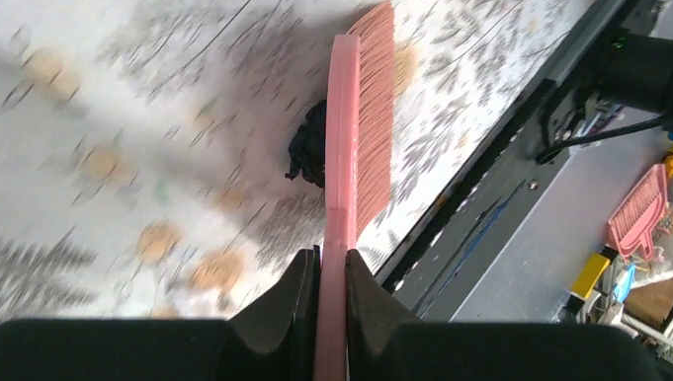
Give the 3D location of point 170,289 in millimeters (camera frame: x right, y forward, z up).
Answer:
(-79, 200, -47)

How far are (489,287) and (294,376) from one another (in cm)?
42.7

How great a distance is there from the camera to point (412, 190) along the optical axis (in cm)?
29.7

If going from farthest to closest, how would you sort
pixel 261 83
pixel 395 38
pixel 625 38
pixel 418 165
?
pixel 625 38, pixel 418 165, pixel 395 38, pixel 261 83

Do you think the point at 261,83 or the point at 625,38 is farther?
the point at 625,38

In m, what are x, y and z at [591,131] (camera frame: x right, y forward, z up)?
(0.263, 0.435, 0.060)

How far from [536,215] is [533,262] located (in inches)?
3.44

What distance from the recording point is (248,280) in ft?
0.755

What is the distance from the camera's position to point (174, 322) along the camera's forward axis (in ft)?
0.114

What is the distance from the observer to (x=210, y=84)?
174mm

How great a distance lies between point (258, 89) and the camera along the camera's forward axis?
7.43 inches

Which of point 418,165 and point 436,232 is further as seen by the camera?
point 436,232

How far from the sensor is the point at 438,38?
0.251 metres

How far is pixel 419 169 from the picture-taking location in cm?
29.2

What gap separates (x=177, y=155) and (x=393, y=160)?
0.138m

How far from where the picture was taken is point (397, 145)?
26.6cm

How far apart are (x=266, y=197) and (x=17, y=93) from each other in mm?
111

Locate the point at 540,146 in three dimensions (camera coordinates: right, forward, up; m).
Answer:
(0.192, 0.399, 0.041)

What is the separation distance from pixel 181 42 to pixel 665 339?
3.861 meters

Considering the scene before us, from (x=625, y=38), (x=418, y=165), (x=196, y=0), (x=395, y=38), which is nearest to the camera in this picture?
(x=196, y=0)

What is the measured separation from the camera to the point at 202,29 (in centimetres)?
16.3

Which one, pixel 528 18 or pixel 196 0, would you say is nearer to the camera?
pixel 196 0

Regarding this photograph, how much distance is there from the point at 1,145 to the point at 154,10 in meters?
0.067
